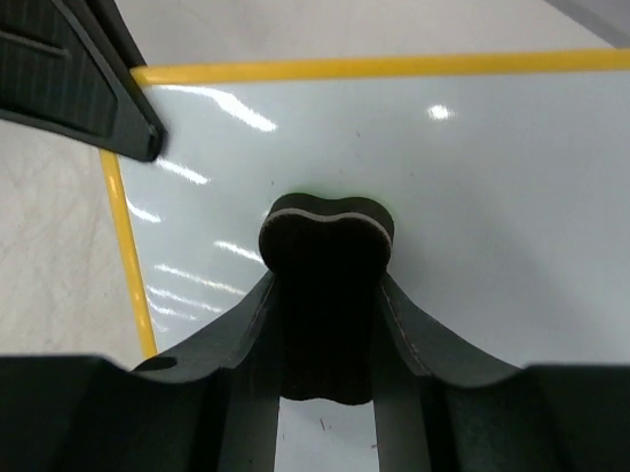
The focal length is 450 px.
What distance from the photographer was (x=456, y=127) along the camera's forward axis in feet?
0.47

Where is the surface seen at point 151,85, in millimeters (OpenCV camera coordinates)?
(-50, -46, 136)

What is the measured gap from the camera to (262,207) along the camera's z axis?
0.15 metres

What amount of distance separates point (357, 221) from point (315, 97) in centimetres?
4.2

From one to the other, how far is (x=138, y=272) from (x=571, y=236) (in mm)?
155

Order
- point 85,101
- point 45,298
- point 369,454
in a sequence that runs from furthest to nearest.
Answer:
point 45,298, point 369,454, point 85,101

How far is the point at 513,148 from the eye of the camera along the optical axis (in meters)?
0.14

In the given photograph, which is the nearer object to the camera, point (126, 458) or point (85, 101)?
point (126, 458)

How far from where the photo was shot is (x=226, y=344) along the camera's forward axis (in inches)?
3.40

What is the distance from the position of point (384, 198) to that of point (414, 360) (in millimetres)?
82

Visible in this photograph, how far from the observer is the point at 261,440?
85mm

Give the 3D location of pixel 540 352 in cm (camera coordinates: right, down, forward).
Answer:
(8.9, 4.6, 17.3)

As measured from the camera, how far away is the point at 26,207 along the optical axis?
0.30 metres

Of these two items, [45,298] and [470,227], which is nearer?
[470,227]

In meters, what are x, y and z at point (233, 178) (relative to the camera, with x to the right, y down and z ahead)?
(-0.027, -0.019, 0.148)

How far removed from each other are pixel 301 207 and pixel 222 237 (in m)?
0.04

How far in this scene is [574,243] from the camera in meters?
0.16

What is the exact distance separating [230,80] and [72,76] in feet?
0.14

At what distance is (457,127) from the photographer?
0.465 ft

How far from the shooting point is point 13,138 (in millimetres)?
317

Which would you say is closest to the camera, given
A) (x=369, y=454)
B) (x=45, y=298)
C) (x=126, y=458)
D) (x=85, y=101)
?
(x=126, y=458)

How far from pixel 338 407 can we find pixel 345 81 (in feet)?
0.42

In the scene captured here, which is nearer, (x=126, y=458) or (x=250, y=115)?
(x=126, y=458)
